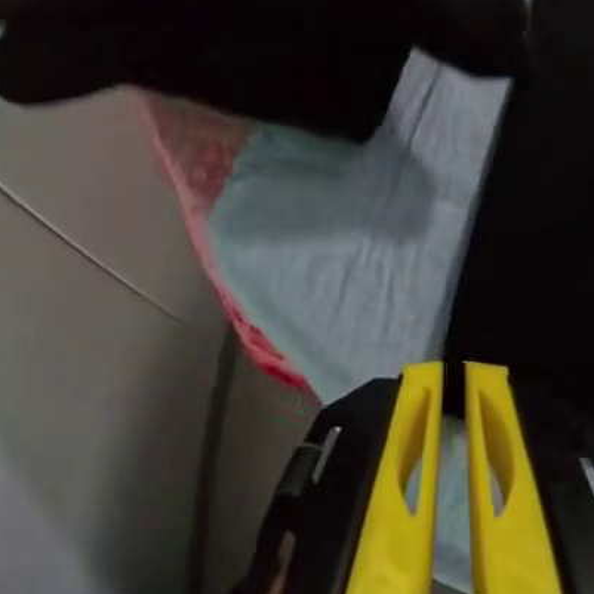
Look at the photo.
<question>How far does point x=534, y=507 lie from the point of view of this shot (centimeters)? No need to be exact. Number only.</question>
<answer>6</answer>
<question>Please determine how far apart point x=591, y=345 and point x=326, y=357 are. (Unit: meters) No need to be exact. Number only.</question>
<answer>0.15</answer>
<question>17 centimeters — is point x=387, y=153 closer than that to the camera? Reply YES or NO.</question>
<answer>NO</answer>
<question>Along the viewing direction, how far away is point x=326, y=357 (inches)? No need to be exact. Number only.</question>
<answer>9</answer>
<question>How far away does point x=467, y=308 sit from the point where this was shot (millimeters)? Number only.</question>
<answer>210</answer>
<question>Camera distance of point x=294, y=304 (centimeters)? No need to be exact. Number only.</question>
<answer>23</answer>
